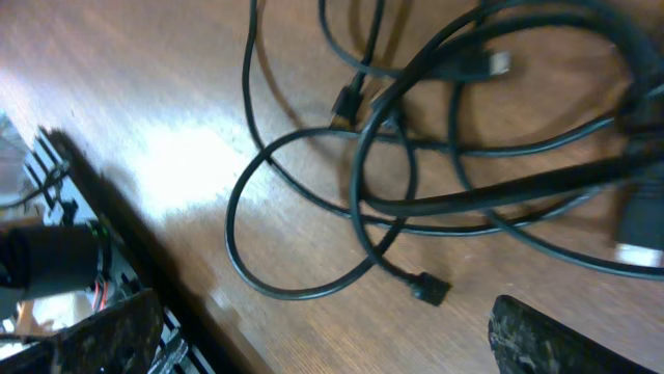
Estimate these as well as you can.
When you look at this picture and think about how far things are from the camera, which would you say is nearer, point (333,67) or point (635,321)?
point (635,321)

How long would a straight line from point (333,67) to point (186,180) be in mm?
168

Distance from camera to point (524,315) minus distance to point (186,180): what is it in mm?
-226

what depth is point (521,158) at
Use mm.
182

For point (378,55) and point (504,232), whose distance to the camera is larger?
point (378,55)

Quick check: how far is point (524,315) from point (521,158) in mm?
126

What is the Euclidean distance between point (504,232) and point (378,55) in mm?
135

